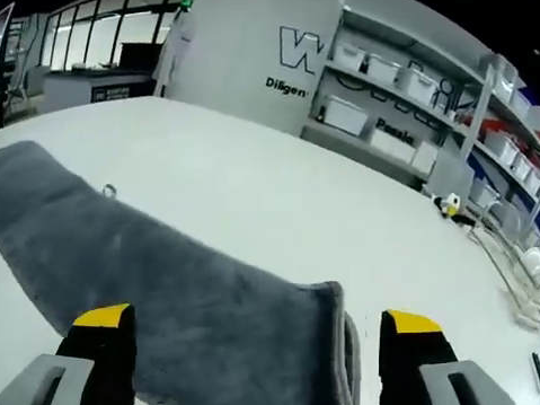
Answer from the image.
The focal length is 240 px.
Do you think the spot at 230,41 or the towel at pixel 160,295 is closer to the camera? towel at pixel 160,295
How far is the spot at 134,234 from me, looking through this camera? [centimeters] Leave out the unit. 24.5
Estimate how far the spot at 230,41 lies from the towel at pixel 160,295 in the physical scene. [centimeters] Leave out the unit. 276.1
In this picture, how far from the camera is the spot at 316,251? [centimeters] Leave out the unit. 33.5
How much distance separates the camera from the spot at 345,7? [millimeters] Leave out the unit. 1396
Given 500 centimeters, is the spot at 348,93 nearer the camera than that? Yes
